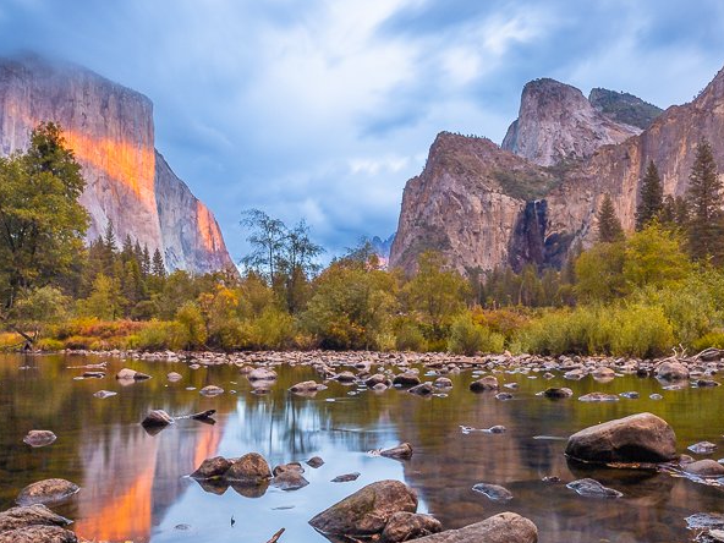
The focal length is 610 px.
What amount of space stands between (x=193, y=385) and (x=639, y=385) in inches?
531

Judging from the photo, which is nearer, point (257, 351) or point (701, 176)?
point (257, 351)

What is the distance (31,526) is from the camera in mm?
4939

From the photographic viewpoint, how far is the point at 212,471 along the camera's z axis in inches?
289

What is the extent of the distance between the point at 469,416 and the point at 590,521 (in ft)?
22.5

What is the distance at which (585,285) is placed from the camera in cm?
4990

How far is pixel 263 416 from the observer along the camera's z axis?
12.4m

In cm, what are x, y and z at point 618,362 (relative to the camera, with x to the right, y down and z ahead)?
(1160, 416, 2607)

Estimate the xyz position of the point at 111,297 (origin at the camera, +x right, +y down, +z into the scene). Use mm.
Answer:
(-22389, 2683, 57429)

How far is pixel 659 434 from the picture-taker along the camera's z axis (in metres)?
7.49

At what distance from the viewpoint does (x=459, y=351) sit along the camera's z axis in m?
35.7

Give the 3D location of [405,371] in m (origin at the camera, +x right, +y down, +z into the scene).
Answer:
(1.85, 4.08, 24.03)

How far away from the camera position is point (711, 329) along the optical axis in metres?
27.1

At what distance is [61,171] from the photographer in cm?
4430

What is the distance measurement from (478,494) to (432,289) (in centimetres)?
3472

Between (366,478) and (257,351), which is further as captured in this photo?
(257,351)

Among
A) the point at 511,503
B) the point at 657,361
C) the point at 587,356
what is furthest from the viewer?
the point at 587,356

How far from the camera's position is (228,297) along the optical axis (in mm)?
38046

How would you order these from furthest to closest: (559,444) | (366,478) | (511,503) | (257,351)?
(257,351), (559,444), (366,478), (511,503)

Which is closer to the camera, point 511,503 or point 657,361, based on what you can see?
point 511,503

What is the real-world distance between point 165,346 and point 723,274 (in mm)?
36193

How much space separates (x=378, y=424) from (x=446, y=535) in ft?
22.4

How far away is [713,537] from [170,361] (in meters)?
29.0
